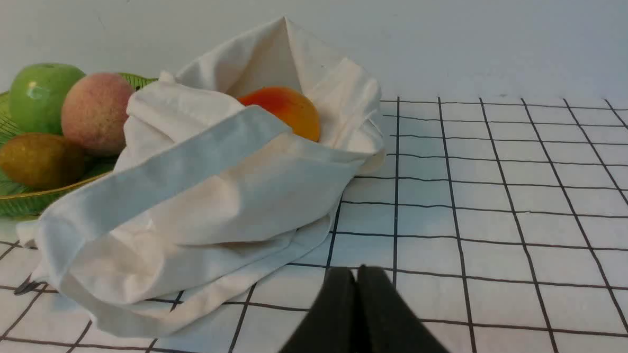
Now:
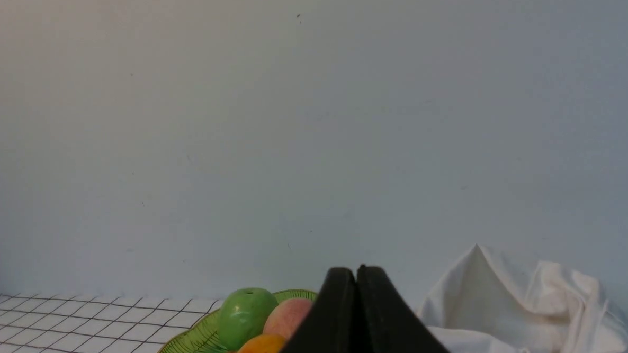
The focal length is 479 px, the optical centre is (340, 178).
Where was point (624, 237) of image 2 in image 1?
[474, 13]
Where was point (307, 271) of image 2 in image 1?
[128, 52]
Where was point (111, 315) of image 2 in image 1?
out of view
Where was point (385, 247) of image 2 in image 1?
[223, 21]
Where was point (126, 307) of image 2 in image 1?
out of view
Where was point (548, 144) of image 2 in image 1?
out of view
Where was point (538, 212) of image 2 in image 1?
out of view
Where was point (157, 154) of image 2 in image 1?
out of view
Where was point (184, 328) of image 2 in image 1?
out of view
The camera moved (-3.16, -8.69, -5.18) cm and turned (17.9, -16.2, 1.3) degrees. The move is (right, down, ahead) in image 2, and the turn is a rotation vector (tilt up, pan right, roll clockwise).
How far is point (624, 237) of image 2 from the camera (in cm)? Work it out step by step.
In image 1: (474, 13)
Lens distortion: small
Corrected for the turn = (474, 13) rotated by (-17.9, 16.2, -1.3) degrees = (622, 155)
Parallax in y = 155 - 237 = -82 px
Pixels from centre = 155 - 178 = -23 px
Depth = (focal length × move down - pixels from centre × move ahead) / parallax = (479 × (-8.69) - (-23) × (-5.18)) / (-82) = (-4162.51 - 119.14) / (-82) = -4281.65 / (-82) = 52.2 cm
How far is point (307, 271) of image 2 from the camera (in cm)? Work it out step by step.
In image 1: (128, 52)
Lens distortion: small
Corrected for the turn = (128, 52) rotated by (-17.9, 16.2, -1.3) degrees = (279, 212)
Parallax in y = 212 - 271 = -59 px
Pixels from centre = 212 - 178 = 34 px
Depth = (focal length × move down - pixels from centre × move ahead) / parallax = (479 × (-8.69) - 34 × (-5.18)) / (-59) = (-4162.51 - (-176.12)) / (-59) = -3986.39 / (-59) = 67.6 cm
